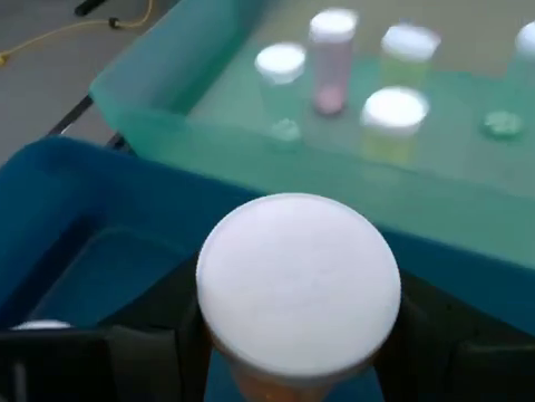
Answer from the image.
The white cap seen at (298, 279) has a width of 42 mm.
From where the picture was taken, the white cap seen at (298, 279) is about 76 mm away.
